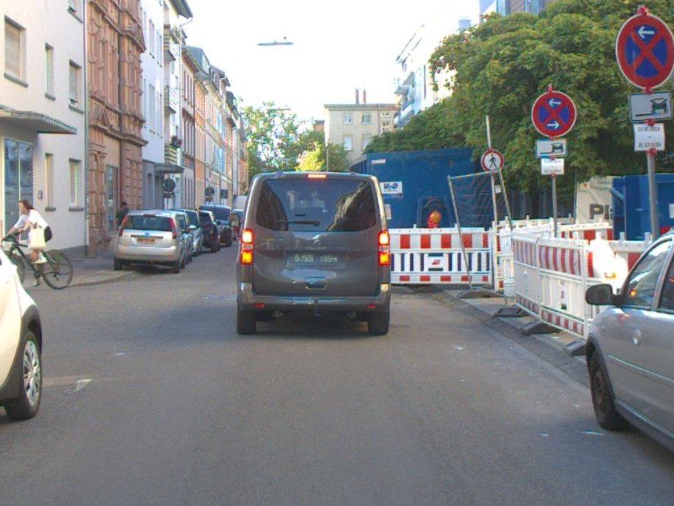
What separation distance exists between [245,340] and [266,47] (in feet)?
103

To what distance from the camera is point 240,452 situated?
7455 millimetres

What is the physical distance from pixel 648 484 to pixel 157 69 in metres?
53.7

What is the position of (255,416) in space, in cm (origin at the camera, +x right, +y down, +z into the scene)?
(-60, 114, 880)

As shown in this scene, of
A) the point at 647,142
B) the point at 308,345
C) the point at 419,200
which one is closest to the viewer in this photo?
the point at 308,345

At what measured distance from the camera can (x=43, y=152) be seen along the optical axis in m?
31.4

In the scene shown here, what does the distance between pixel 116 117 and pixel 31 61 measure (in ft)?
46.5

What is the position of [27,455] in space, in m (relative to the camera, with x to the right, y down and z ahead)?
(-1.96, 1.22, 7.60)

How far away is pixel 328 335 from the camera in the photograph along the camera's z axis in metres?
14.7

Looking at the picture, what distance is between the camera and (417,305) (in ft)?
65.9

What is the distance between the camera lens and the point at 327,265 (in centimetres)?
1391

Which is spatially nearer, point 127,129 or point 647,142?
point 647,142

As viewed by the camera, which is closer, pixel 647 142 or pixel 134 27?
pixel 647 142

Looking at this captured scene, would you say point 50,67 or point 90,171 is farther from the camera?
point 90,171

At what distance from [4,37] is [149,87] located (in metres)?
27.8

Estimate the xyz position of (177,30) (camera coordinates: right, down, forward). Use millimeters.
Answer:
(-9411, -12517, 70247)

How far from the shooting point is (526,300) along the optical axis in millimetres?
15933

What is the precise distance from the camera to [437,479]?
6874 mm

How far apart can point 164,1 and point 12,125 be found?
34842 millimetres

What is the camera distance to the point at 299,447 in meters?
7.68

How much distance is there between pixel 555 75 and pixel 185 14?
165 ft

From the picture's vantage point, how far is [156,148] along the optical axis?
57817 millimetres

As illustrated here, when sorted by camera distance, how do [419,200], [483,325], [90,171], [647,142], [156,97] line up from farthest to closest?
[156,97] > [90,171] > [419,200] > [647,142] > [483,325]
